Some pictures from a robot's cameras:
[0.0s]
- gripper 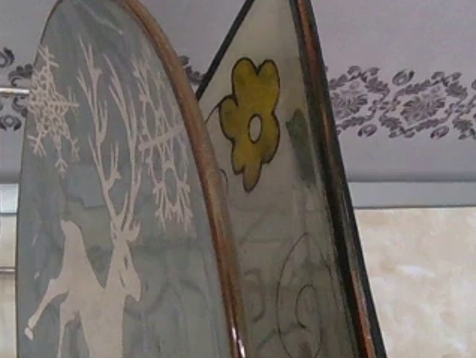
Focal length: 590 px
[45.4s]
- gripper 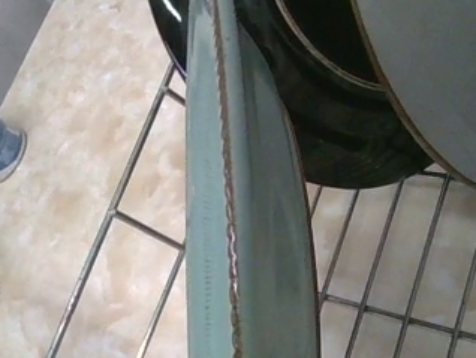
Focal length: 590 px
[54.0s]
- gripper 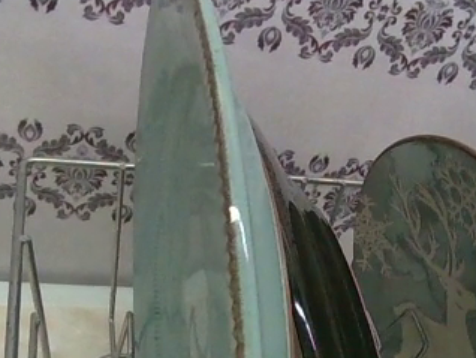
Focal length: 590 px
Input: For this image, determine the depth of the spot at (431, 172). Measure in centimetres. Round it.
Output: about 25 centimeters
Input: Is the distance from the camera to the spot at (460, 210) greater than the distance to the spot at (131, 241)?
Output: no
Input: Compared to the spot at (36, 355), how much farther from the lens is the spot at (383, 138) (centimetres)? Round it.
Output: about 6 centimeters
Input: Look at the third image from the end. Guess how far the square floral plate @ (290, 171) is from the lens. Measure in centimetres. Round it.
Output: about 19 centimeters
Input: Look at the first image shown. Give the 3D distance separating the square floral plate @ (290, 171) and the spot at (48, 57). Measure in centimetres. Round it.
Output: about 8 centimeters
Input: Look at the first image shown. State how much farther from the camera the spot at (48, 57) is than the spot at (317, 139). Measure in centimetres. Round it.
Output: about 3 centimeters
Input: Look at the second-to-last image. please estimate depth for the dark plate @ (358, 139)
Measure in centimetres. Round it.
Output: about 29 centimeters
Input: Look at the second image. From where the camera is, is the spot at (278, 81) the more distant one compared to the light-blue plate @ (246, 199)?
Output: yes
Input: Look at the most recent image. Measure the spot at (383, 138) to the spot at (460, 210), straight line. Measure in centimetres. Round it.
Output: about 15 centimeters
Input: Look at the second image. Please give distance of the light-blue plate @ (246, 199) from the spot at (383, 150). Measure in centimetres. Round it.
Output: about 22 centimeters
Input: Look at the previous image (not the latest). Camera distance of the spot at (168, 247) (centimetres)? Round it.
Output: about 46 centimeters
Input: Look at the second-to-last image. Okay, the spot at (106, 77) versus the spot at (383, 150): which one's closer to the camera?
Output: the spot at (383, 150)
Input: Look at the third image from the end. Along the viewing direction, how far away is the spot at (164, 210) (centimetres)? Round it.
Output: about 13 centimeters
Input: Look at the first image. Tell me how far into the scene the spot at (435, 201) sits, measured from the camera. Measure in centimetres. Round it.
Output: about 47 centimeters
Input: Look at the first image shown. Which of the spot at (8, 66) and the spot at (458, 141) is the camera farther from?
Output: the spot at (458, 141)
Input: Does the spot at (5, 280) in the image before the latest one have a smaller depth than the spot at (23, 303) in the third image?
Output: no
